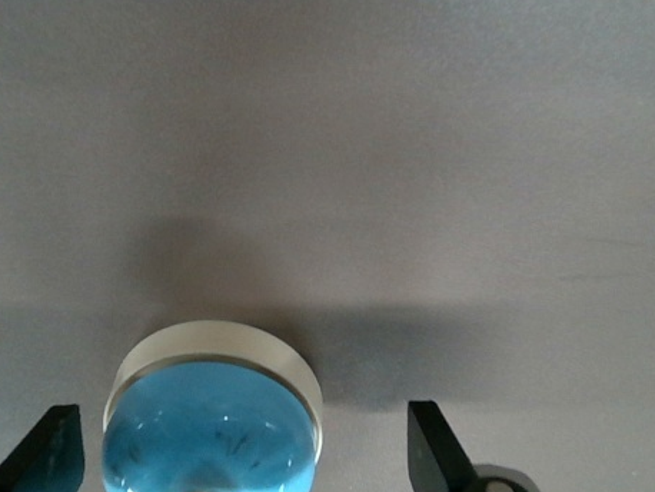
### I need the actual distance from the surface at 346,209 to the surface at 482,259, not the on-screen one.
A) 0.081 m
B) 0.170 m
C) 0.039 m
C

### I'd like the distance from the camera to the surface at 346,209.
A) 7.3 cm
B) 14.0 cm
B

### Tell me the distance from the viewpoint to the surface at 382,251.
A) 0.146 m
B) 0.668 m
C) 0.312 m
A

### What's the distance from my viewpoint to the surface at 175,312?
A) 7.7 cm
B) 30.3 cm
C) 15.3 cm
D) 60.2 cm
C

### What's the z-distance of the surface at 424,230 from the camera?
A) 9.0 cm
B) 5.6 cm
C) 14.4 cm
C

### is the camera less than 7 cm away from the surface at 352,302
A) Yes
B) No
B

